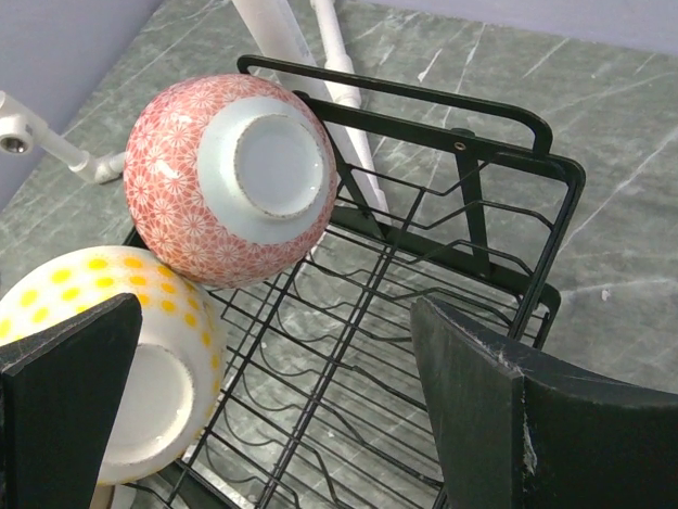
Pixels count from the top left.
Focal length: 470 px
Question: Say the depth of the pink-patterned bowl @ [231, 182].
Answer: The pink-patterned bowl @ [231, 182] appears at a camera distance of 8 inches.

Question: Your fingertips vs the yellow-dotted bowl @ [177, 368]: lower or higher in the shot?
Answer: In the shot, the fingertips appear higher than the yellow-dotted bowl @ [177, 368].

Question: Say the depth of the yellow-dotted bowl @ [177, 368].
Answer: The yellow-dotted bowl @ [177, 368] appears at a camera distance of 8 inches.

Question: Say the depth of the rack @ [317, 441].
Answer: The rack @ [317, 441] appears at a camera distance of 17 inches.

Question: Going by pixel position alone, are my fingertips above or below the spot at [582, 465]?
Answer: In the shot, the fingertips are above the spot at [582, 465].

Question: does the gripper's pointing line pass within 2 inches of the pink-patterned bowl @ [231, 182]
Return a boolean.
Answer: True

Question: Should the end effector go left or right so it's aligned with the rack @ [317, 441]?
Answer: Compared with the jaws, the rack @ [317, 441] is off to the right.

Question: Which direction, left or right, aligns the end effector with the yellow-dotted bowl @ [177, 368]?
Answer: The yellow-dotted bowl @ [177, 368] is positioned to the gripper's left.

